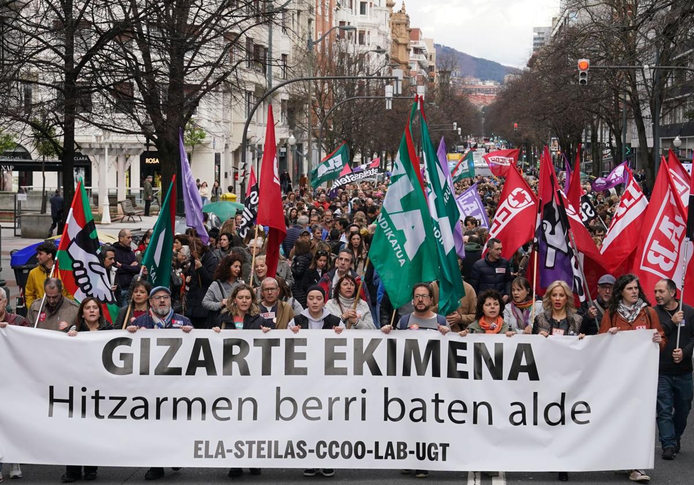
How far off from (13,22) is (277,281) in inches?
499

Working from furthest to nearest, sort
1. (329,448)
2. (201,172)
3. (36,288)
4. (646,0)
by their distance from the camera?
(201,172), (646,0), (36,288), (329,448)

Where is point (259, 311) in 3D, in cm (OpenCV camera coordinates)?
(-68, 54, 872)

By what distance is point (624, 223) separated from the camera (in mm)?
11500

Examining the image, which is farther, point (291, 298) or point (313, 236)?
point (313, 236)

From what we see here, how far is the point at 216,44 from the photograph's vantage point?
25.8 metres

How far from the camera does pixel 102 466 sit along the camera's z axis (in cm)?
780

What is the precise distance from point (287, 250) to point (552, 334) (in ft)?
29.9

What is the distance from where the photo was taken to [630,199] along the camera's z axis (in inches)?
463

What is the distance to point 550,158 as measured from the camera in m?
10.7

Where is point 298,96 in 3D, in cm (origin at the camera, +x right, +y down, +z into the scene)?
(-262, -794, 6069)

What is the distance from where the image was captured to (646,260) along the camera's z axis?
32.1 ft

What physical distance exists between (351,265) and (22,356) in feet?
15.2

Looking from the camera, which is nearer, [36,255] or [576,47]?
[36,255]

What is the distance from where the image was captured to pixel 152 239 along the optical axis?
9.45m

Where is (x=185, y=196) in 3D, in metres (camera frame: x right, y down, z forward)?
(-2.08, -0.59, 14.43)

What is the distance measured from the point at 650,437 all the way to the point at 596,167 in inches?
2176

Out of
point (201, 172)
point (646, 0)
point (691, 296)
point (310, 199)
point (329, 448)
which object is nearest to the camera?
point (329, 448)

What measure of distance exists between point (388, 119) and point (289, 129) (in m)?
13.2

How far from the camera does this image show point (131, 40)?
2255 cm

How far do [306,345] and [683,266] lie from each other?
9.88ft

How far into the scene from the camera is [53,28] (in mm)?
20016

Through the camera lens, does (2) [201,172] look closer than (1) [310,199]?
No
